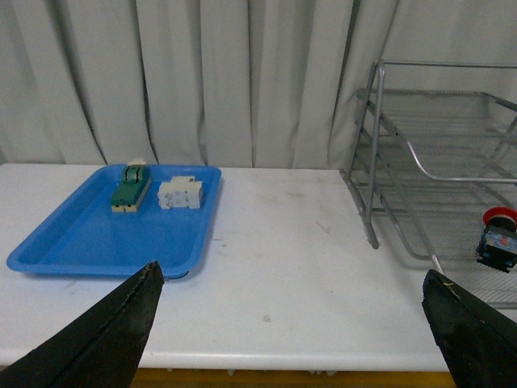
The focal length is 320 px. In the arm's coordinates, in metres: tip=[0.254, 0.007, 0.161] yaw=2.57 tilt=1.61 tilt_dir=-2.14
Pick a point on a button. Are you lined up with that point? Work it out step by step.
Button: pixel (498, 240)
Where the gripper would land if lowered vertically: below the picture
Error right in the picture ≈ 0.256 m
Error up in the picture ≈ 0.204 m
Picture right, in the arm's axes = (cos(yaw), sin(yaw)) = (cos(2.57), sin(2.57)) = (-0.841, 0.541)
Picture up, in the arm's axes = (-sin(yaw), cos(yaw)) = (-0.541, -0.841)
Move = error right * picture right + error up * picture up = 0.256 * (-0.841, 0.541) + 0.204 * (-0.541, -0.841) = (-0.326, -0.033) m
Target = tip + move = (0.254, 0.007) + (-0.326, -0.033) = (-0.072, -0.026) m
Distance to move = sqrt((-0.326)^2 + (-0.033)^2) = 0.328 m
Lined up (within 0.02 m)? 0.328 >= 0.02, so no
